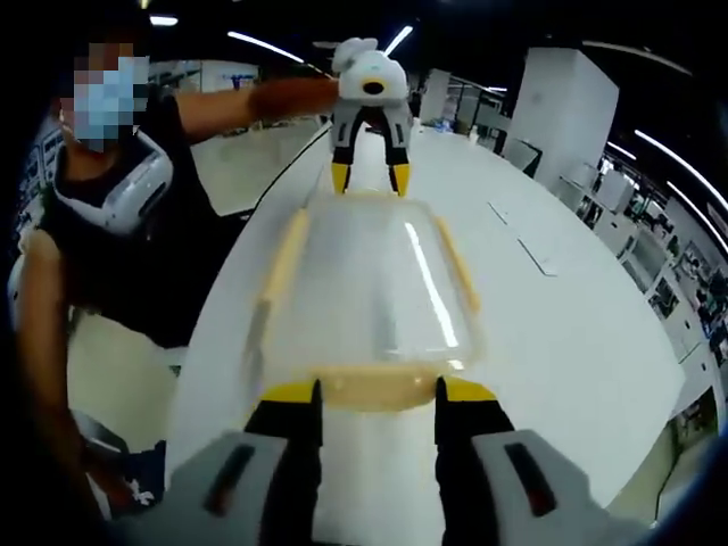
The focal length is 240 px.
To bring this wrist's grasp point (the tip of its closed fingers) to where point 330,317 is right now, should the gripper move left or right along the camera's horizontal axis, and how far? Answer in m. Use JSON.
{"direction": "left", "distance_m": 0.048}

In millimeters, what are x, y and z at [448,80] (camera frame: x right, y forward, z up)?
(2083, 4947, 5649)

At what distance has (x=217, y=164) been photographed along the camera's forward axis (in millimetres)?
2846

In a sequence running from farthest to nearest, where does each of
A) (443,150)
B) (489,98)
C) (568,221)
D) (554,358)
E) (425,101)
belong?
(425,101) → (489,98) → (443,150) → (568,221) → (554,358)

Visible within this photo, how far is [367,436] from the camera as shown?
0.594 ft

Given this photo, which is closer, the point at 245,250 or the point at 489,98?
the point at 245,250

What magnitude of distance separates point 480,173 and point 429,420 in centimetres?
92.9

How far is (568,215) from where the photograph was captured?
2.470ft

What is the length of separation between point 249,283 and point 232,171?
3.275 metres

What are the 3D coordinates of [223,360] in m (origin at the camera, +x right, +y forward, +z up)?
(-0.163, 0.207, -0.090)

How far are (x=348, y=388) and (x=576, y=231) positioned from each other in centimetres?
93.8

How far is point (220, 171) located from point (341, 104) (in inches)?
137.31

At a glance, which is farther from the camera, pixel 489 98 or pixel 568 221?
pixel 489 98

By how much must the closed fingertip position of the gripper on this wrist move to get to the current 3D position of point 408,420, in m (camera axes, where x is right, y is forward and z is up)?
(0.019, 0.068, -0.081)

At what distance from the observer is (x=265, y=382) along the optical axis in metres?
0.202

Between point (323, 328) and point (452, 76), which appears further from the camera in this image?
point (452, 76)

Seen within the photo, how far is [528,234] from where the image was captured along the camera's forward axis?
509mm

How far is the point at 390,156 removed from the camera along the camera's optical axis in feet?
0.846

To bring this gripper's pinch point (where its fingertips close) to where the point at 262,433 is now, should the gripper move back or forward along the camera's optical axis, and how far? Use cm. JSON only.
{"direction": "back", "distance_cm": 6.9}

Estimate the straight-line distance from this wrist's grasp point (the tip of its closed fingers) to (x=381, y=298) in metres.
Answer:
0.085

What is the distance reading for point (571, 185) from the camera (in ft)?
6.968

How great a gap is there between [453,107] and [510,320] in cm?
756.1

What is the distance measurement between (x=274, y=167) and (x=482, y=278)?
317.0 centimetres

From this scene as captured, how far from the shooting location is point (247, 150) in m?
3.345

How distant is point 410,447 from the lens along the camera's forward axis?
0.577ft

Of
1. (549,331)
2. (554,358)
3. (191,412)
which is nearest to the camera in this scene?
(191,412)

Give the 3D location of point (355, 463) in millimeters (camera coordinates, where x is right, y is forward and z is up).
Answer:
(-18, 160, -162)
